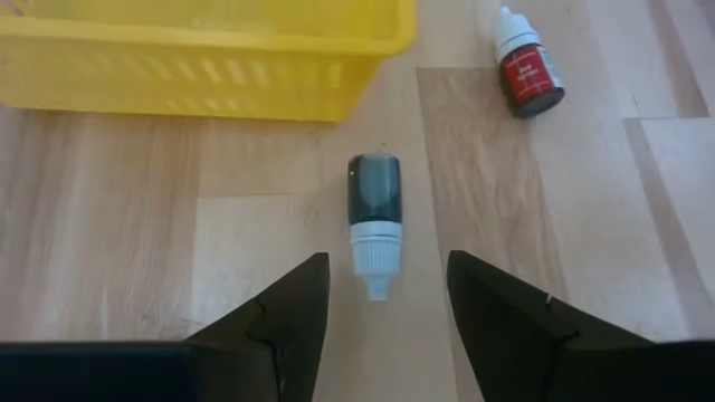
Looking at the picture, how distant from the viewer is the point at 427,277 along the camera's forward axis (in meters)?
0.131

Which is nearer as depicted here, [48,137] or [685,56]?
[48,137]

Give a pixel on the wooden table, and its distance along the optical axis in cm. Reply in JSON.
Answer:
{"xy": [133, 257], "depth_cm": 12.4}

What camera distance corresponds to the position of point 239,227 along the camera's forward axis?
0.427ft

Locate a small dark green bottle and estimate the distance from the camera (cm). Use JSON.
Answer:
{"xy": [374, 218], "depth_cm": 12.0}

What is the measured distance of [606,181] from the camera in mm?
149

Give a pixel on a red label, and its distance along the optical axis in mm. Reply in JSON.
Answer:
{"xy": [526, 76], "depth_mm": 142}

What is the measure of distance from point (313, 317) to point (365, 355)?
4.8 cm

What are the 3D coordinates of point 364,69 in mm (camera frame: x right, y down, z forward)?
(1, -38, 101)

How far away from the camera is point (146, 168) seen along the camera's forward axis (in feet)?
0.438

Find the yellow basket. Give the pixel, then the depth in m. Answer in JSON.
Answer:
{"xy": [201, 67], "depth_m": 0.101}

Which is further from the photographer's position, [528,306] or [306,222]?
[306,222]

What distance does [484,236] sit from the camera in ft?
0.450

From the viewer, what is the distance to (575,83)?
16.3 centimetres

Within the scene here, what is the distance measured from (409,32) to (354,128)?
5.8 cm

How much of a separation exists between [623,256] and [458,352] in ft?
0.254

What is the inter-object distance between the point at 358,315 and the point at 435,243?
38 mm

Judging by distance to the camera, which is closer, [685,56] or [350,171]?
[350,171]

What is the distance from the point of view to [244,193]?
13.4cm

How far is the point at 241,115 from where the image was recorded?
138 millimetres

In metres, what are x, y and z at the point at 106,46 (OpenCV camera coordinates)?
(-0.064, -0.040, 0.090)
